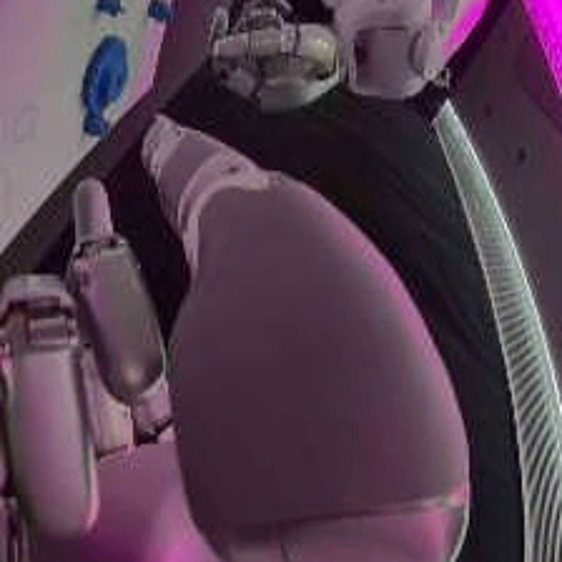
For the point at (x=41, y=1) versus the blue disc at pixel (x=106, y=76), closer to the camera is the point at (x=41, y=1).
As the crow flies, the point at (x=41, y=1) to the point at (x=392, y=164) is 213 cm.
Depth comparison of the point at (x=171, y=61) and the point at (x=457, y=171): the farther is the point at (x=457, y=171).
